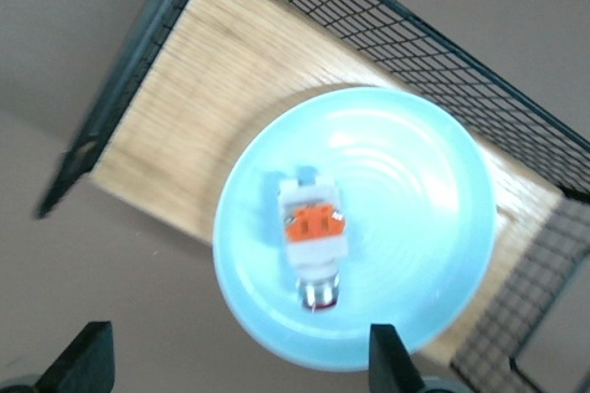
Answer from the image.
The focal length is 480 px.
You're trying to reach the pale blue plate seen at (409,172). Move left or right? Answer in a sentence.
For the pale blue plate, it's right.
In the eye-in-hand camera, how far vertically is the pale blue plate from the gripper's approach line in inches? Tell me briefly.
1.9 inches up.
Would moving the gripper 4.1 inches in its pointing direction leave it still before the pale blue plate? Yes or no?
yes
